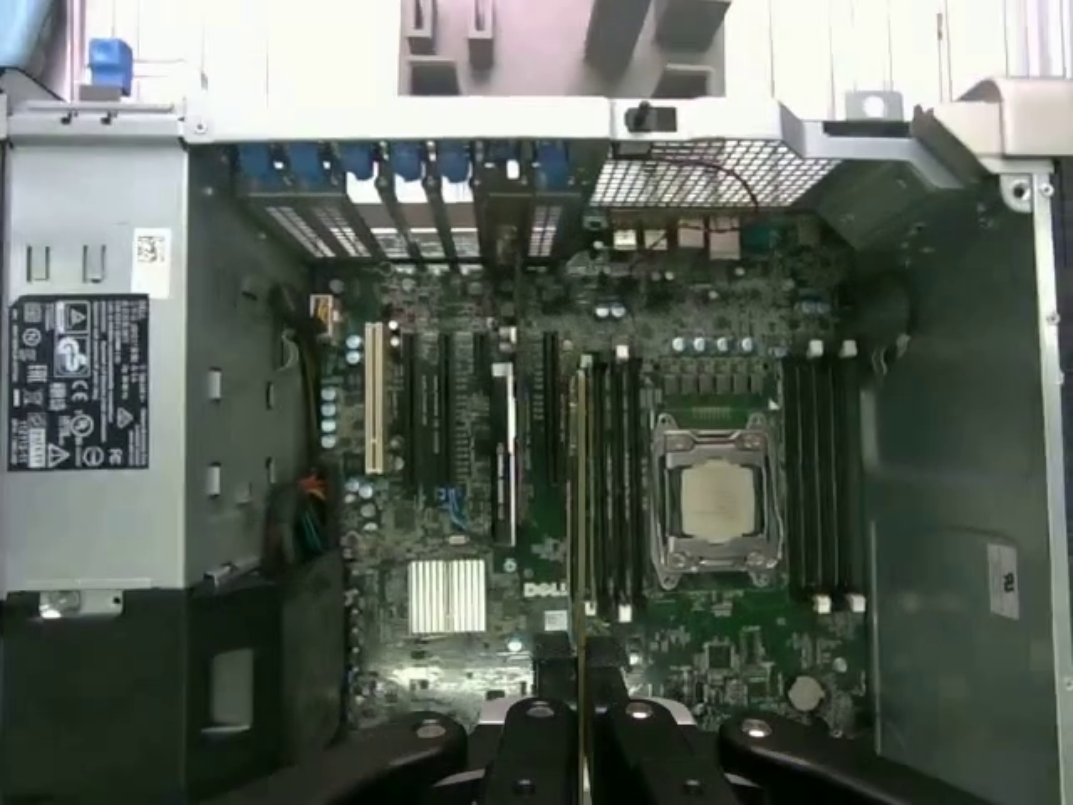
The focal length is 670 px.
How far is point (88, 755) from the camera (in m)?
0.231
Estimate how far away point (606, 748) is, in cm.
11.2
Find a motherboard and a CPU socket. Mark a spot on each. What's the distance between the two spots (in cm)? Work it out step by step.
Motherboard: pixel (451, 502), depth ~ 37.4 cm
CPU socket: pixel (716, 502), depth ~ 38.7 cm
Offset in the image plane ~ 15.3 cm
Depth offset = 38.7 - 37.4 = 1.3 cm
Distance = sqrt(offset in the image plane**2 + depth offset**2) = sqrt(15.3**2 + 1.3**2) = 15.4 cm
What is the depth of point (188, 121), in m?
0.242
